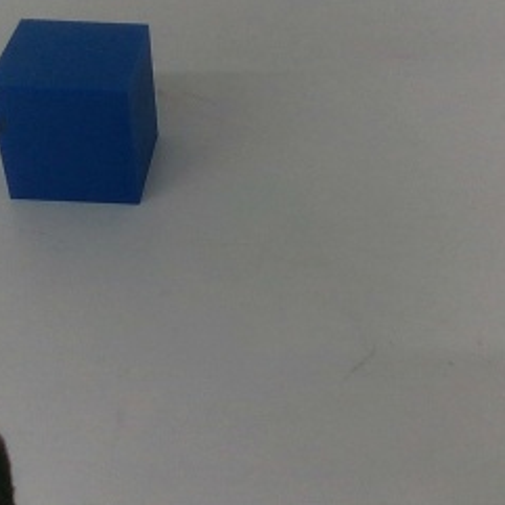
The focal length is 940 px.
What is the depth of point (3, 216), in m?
0.36
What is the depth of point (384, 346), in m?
0.31
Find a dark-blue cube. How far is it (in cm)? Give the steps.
Location: (70, 80)
Endpoints: (67, 200), (75, 22)
Apparent size = √((75 − 67)² + (200 − 22)²) = 178 px
Physical size ≈ 6.9 cm
Distance from the camera = focal length × physical size ÷ apparent size = 940 × 6.9 ÷ 178 = 36.4 cm
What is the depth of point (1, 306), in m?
0.33
